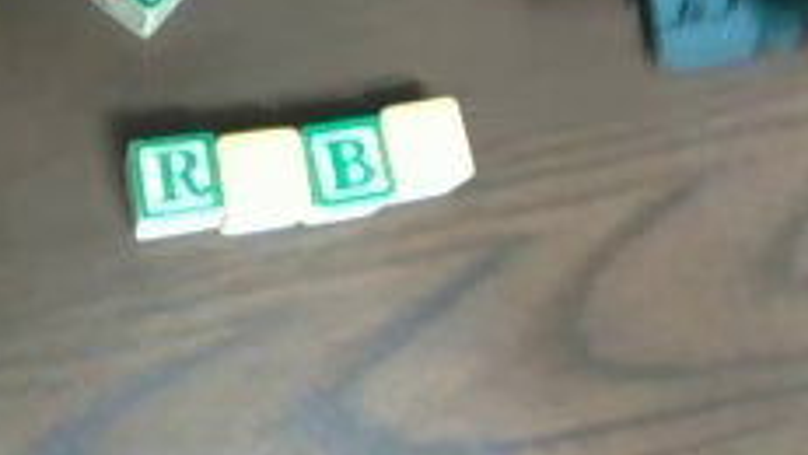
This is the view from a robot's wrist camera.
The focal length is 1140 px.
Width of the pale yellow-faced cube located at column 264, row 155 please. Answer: About 3.0 cm across.
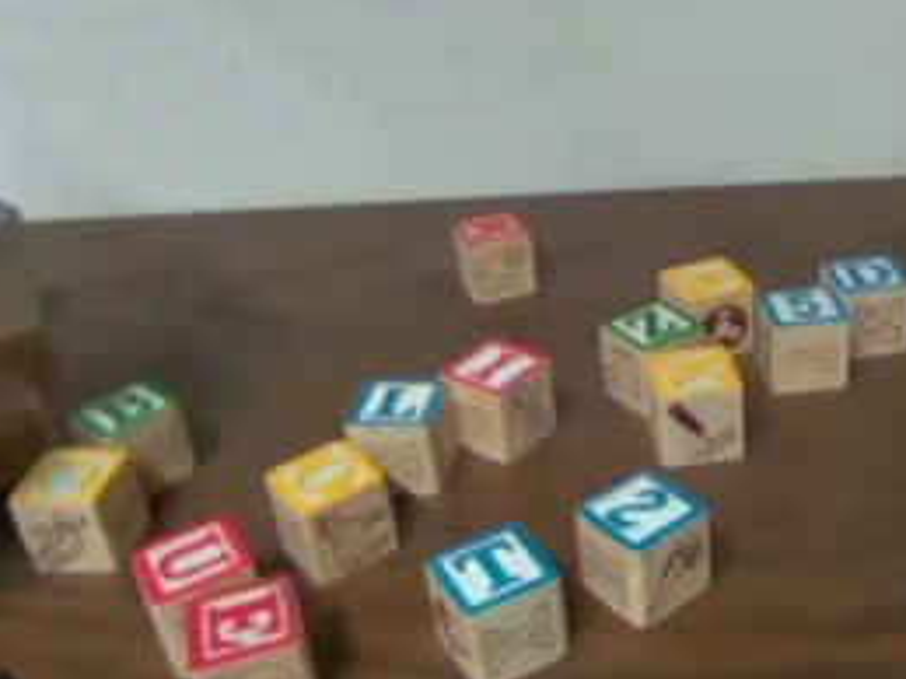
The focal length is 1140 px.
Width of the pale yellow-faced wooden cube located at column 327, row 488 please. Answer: About 3.9 cm across.
